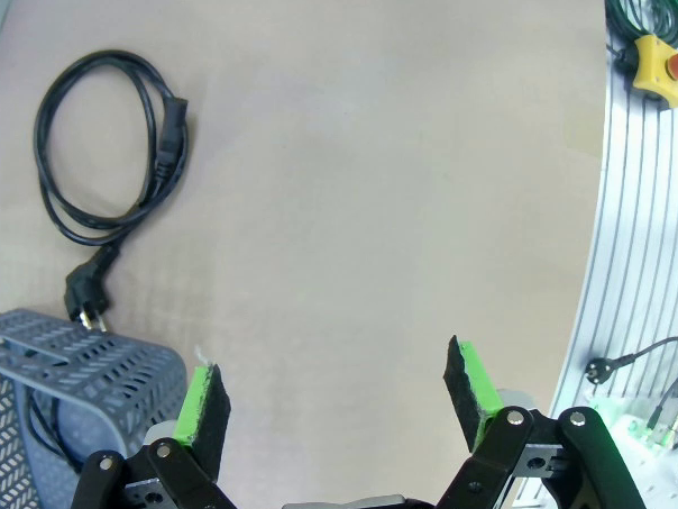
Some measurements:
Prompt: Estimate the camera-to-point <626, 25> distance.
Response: approx. 15.0 in

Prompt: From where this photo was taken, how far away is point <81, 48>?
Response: approx. 10.9 in

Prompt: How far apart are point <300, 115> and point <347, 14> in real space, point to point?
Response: approx. 3.5 in

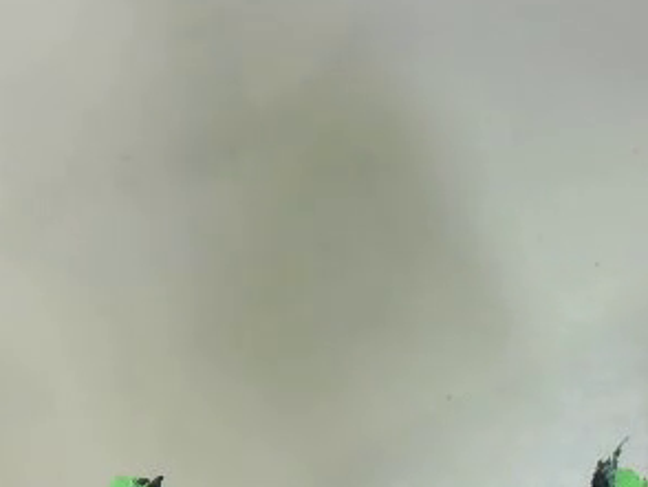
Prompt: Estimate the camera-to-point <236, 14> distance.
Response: approx. 11.5 in

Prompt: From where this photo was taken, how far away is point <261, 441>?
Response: approx. 11.6 in

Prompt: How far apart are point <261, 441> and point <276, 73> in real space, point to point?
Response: approx. 5.4 in

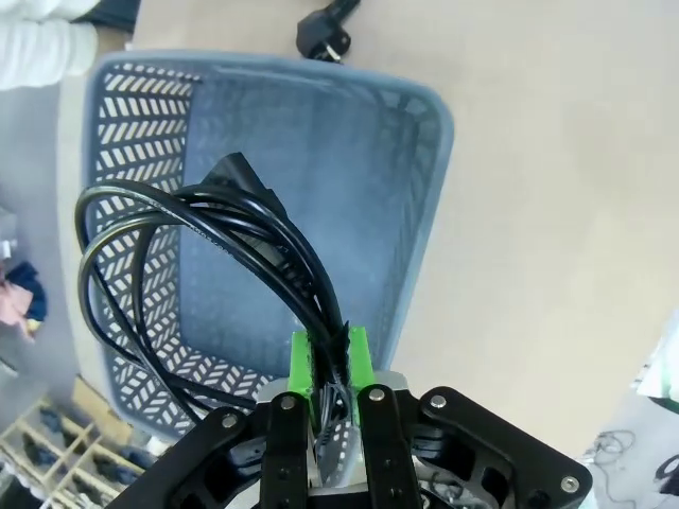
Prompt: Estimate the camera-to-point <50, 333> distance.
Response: approx. 72.1 in

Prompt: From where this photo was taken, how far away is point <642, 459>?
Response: approx. 54.4 in

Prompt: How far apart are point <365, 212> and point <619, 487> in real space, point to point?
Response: approx. 91.6 in

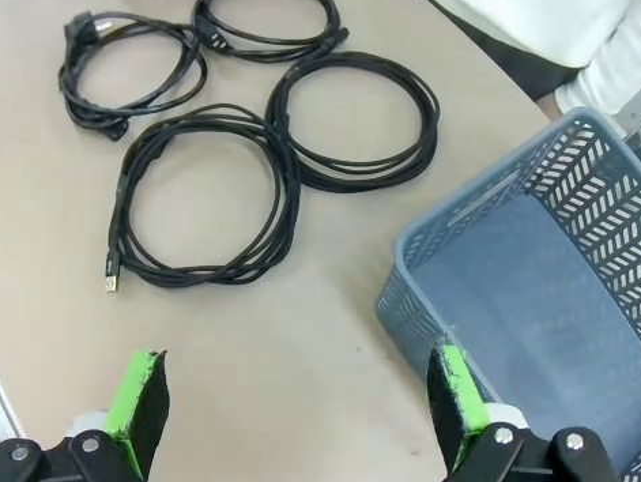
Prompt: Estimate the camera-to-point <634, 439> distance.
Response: approx. 14.6 in

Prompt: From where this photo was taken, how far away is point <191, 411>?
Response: approx. 14.3 in

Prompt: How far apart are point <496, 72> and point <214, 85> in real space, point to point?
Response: approx. 12.2 in

